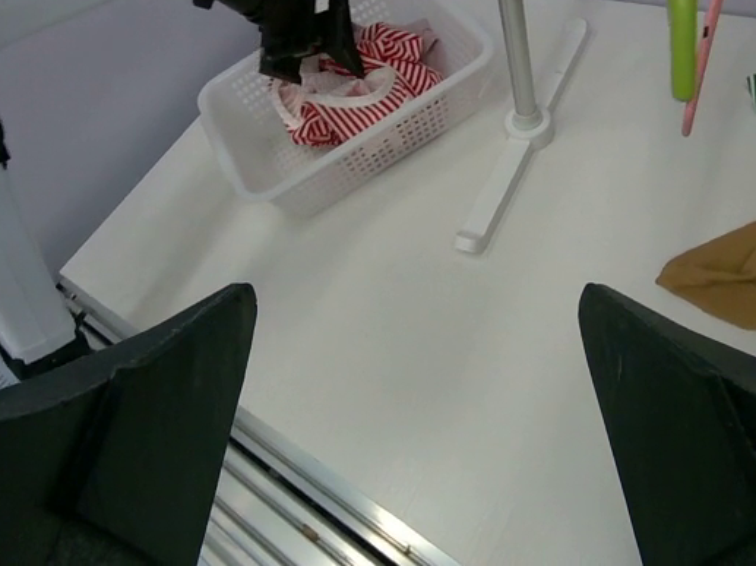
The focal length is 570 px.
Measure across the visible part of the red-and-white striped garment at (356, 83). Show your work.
True size ~ 21.1 cm
Endpoints: (289, 127), (423, 41)
Size in the image = sqrt((423 - 289)**2 + (127 - 41)**2) = 159 px
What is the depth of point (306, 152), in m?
0.796
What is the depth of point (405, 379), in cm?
57.6
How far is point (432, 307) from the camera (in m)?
0.612
